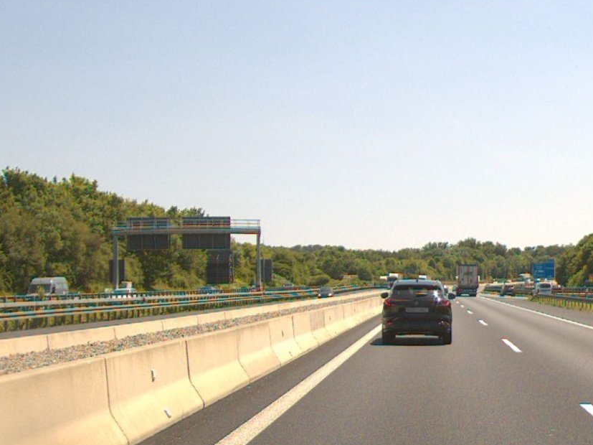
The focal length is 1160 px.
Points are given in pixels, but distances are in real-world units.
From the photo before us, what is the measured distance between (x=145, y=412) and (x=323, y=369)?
8.72 meters

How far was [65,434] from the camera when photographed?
946 cm

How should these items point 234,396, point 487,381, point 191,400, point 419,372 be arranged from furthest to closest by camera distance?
point 419,372
point 487,381
point 234,396
point 191,400

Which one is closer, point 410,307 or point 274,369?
point 274,369

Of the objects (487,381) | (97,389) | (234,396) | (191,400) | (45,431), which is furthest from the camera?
(487,381)

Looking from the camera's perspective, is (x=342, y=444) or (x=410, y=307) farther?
(x=410, y=307)

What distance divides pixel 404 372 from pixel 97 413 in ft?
32.0

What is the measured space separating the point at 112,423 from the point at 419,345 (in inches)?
703

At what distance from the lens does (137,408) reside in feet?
38.3

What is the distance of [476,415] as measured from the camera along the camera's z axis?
13.2m

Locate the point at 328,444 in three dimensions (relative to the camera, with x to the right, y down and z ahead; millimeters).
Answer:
(299, 1984, 10848)

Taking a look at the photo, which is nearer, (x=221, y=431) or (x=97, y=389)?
(x=97, y=389)

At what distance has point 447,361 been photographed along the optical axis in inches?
882

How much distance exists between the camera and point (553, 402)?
1455 cm

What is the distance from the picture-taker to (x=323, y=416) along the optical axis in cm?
1320

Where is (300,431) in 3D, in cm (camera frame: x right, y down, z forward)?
(4, 204, 1191)

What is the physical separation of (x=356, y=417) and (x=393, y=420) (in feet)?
2.15

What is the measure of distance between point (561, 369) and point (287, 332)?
18.4 feet

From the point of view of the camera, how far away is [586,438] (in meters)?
11.2

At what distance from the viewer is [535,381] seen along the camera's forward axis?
17713 millimetres

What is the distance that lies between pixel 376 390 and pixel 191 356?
3.22 meters

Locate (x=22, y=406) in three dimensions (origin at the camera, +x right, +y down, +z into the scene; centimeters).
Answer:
(-196, 127, 867)

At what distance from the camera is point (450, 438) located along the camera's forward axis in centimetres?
1123
